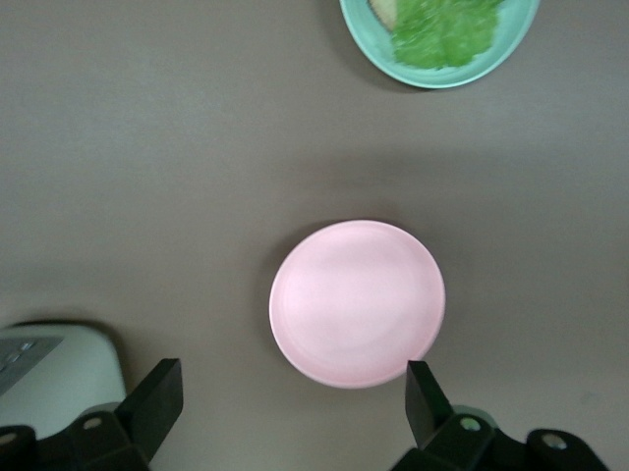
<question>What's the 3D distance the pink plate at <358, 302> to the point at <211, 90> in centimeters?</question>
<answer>28.0</answer>
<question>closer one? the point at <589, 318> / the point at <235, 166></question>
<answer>point at <235, 166></answer>
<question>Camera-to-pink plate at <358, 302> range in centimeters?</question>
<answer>44.9</answer>
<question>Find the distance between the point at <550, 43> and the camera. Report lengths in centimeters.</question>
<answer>40.2</answer>
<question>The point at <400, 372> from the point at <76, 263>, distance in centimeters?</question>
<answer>38.4</answer>
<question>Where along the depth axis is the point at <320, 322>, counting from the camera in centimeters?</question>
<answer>44.8</answer>
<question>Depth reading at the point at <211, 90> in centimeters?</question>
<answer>37.9</answer>
